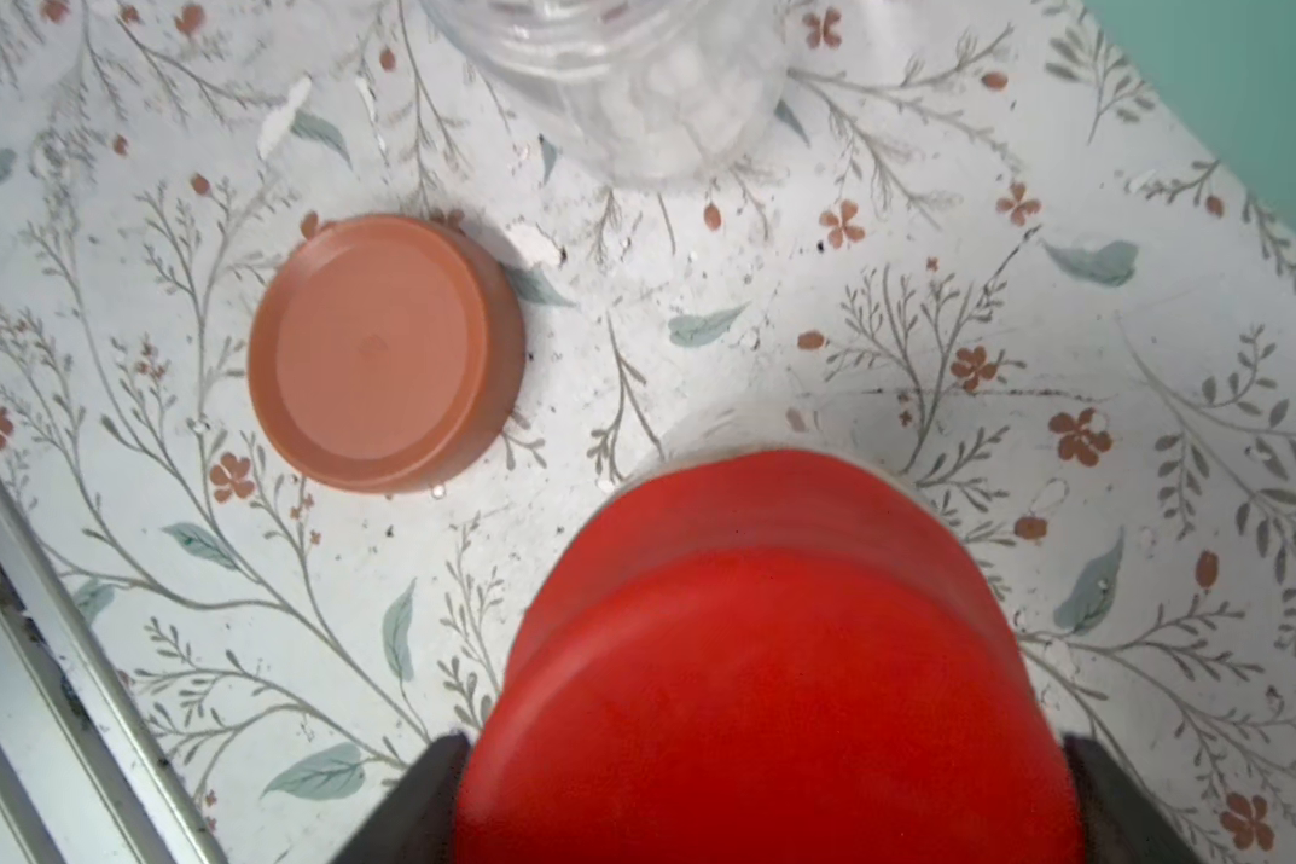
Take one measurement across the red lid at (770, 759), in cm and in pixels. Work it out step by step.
True size ≈ 5.9 cm
Edge pixels: (471, 759), (1062, 759)
Size in pixels = 1062 − 471 = 591 px
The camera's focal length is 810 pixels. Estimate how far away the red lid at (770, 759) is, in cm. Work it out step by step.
Distance = focal length × true size ÷ size in pixels = 810 × 5.9 ÷ 591 = 8.1 cm
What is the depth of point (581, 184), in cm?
27.1
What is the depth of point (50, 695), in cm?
26.9
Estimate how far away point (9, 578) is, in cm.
28.1
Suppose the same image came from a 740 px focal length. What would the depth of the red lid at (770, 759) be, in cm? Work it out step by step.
Distance = focal length × true size ÷ size in pixels = 740 × 5.9 ÷ 591 = 7.4 cm
